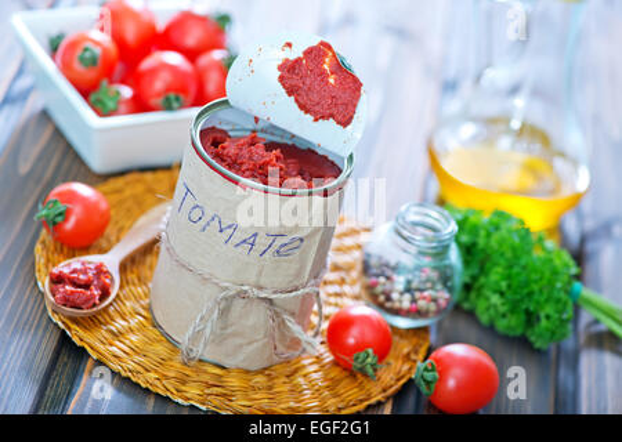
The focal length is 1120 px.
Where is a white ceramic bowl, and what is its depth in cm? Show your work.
Pixel: (78, 113)
Opposite edges: (17, 13), (158, 166)
Size in the image = sqrt((158 - 17)^2 + (166 - 13)^2) = 208 px
True size ≈ 11.7 cm
Distance = focal length * true size / size in the image = 1120 * 11.7 / 208 = 63.0 cm
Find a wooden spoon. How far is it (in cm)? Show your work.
Pixel: (116, 258)
Opposite edges: (58, 312), (169, 206)
Size in the image = sqrt((169 - 58)^2 + (312 - 206)^2) = 153 px
True size ≈ 8.0 cm
Distance = focal length * true size / size in the image = 1120 * 8.0 / 153 = 58.6 cm
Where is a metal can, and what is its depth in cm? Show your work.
Pixel: (242, 254)
Opposite edges: (228, 365), (259, 119)
Size in the image = sqrt((259 - 228)^2 + (365 - 119)^2) = 248 px
True size ≈ 11.2 cm
Distance = focal length * true size / size in the image = 1120 * 11.2 / 248 = 50.6 cm
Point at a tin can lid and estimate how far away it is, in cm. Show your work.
Pixel: (285, 107)
Opposite edges: (238, 55), (361, 134)
Size in the image = sqrt((361 - 238)^2 + (134 - 55)^2) = 146 px
True size ≈ 6.5 cm
Distance = focal length * true size / size in the image = 1120 * 6.5 / 146 = 49.9 cm
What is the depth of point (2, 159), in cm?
62.0
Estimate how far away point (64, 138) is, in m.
0.653
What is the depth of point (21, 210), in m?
0.588
